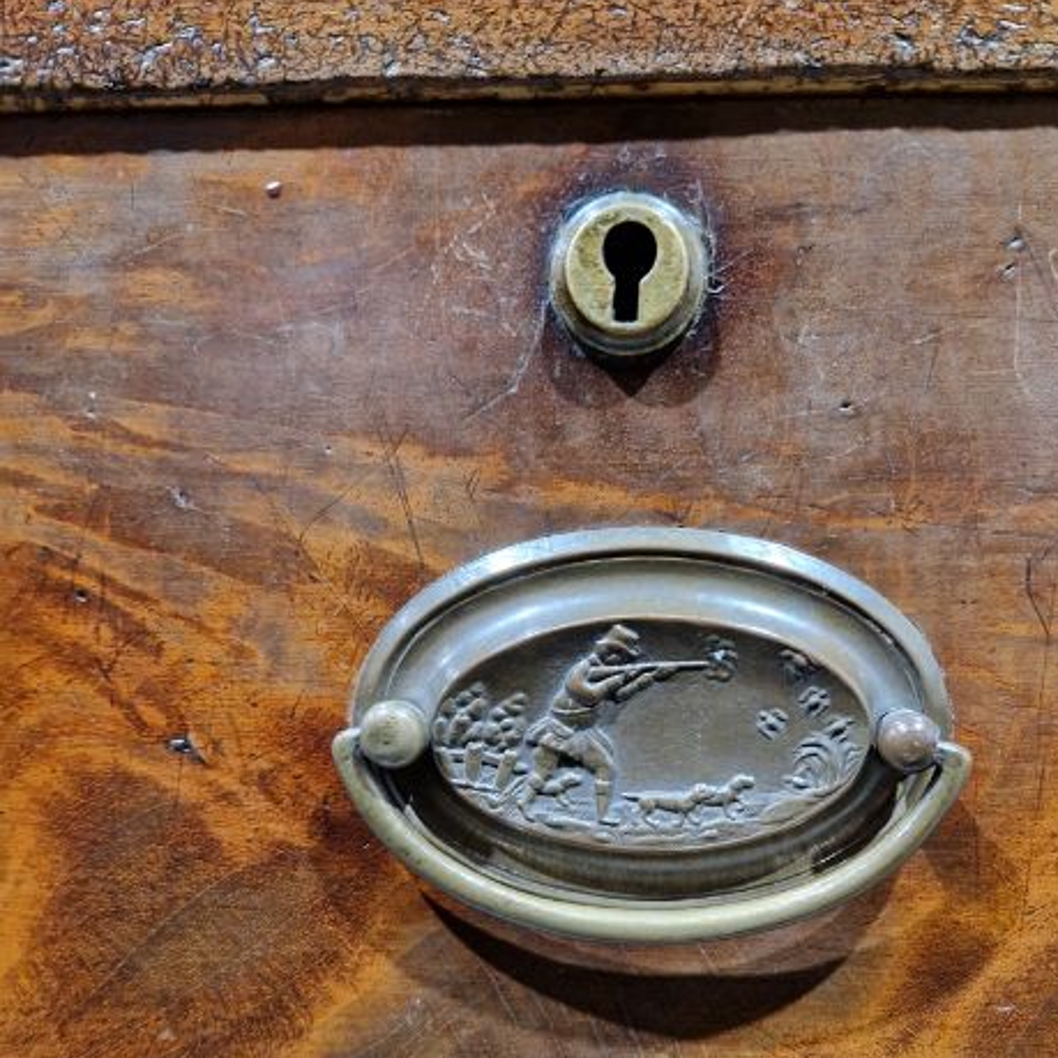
### gripper aperture needed for the brass keyhole escutcheon near (628, 273)? Use millimetres.
22 millimeters

### How wide is the keyhole near (628, 263) where the fingers would close on it? Use millimetres.
7 millimeters

### What's the end-to-end length of the keyhole near (628, 263)? Use millimetres.
14 millimeters

### longest dimension the brass drawer pull near (648, 736)
Use millimetres.
89 millimeters

### In three-dimensional space, how far apart are the brass drawer pull near (648, 736) and the keyhole near (628, 263)? Use millimetres.
68 millimeters

